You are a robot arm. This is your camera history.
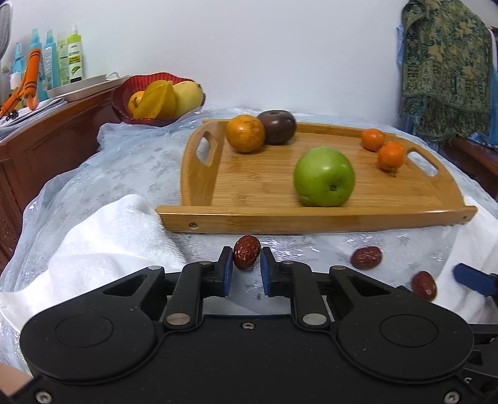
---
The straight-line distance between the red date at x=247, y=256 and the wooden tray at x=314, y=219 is 70 millimetres.
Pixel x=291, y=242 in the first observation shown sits 194 millimetres from the camera.
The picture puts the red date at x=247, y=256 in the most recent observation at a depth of 154 millimetres.
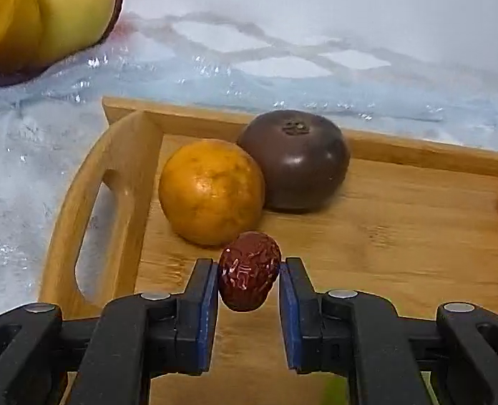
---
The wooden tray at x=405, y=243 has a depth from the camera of 309 millimetres.
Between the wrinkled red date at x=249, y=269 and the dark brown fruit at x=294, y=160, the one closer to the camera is the wrinkled red date.
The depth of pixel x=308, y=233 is 301 millimetres.
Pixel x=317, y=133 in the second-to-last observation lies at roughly 402 millimetres from the camera.
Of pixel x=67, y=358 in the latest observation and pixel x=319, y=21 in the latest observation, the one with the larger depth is pixel x=319, y=21 in the latest observation.
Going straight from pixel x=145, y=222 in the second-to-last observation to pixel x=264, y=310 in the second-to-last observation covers 104 millimetres.
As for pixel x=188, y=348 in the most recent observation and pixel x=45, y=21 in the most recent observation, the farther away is pixel x=45, y=21 in the most recent observation.
